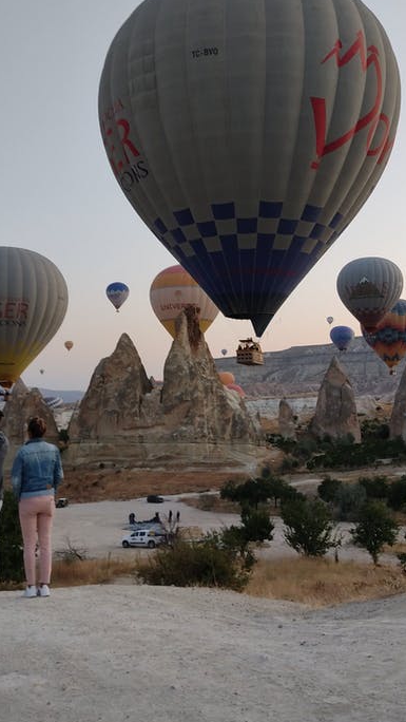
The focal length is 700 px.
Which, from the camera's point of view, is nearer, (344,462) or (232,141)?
(232,141)

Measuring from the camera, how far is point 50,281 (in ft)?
175

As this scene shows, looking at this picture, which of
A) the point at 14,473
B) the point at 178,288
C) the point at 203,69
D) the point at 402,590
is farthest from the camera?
the point at 178,288

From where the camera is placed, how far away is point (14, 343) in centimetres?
5101

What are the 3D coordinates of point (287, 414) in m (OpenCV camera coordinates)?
(9.31, 5.87, 76.76)

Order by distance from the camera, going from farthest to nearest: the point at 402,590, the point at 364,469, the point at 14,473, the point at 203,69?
the point at 364,469 > the point at 203,69 > the point at 402,590 > the point at 14,473

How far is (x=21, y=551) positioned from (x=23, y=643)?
7212 mm

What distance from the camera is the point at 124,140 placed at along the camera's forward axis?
83.4 ft

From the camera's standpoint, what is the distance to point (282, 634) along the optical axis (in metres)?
6.79

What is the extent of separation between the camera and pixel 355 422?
218 feet

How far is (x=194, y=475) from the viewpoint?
47.8 meters

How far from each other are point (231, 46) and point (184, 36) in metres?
1.83

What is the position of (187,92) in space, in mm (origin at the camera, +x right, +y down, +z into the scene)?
(-542, -9195, 23620)

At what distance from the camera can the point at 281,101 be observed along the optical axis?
23152 mm

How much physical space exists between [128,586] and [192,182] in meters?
17.9

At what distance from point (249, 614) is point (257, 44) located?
67.1 feet

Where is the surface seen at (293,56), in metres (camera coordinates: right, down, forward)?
(3.05, -10.24, 23.15)

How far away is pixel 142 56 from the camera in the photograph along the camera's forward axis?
24489 mm

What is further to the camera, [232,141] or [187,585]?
[232,141]

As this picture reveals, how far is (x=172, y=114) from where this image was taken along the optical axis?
2381 centimetres

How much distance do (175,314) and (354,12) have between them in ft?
167

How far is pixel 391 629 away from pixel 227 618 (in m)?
1.72

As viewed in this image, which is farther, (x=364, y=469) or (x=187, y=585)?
(x=364, y=469)
